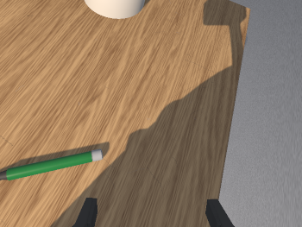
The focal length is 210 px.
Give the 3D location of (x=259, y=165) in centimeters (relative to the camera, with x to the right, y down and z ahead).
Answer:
(50.9, 24.0, 105.4)

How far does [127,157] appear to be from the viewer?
19.8 cm

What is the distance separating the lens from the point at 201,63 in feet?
0.87

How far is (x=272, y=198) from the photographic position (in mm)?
1004

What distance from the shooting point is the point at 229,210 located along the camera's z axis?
0.94 m

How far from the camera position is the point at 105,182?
0.607 feet

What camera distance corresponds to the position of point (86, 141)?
19.4 cm

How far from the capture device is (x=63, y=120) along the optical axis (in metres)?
0.20

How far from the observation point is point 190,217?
7.54 inches

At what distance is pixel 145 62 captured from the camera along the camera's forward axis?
0.25 meters

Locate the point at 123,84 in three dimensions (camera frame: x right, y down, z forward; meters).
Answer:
(-0.031, -0.034, 0.228)

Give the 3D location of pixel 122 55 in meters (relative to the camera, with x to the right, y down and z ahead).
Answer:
(-0.035, -0.071, 0.243)
